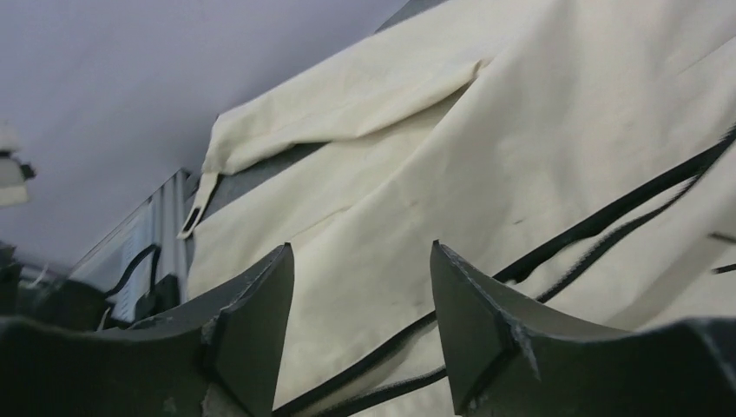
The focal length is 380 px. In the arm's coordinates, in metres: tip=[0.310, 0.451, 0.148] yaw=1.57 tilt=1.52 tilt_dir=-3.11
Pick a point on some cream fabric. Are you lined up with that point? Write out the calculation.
Cream fabric: at (507, 110)
Going straight down, the gripper lands at: (443, 323)
Gap right in the picture ≈ 0.068 m
Gap up in the picture ≈ 0.109 m
Picture right, in the arm's axes = (cos(yaw), sin(yaw)) = (cos(1.57), sin(1.57)) = (0.001, 1.000)
Picture up, in the arm's axes = (-sin(yaw), cos(yaw)) = (-1.000, 0.001)
Move = gap right · picture right + gap up · picture up = 0.068 · (0.001, 1.000) + 0.109 · (-1.000, 0.001) = (-0.109, 0.068) m
Target = tip + move = (0.310, 0.451) + (-0.109, 0.068) = (0.201, 0.519) m
Distance to move = √((-0.109)² + 0.068²) = 0.128 m
Lined up (within 0.02 m)? 0.128 ≥ 0.02, so no
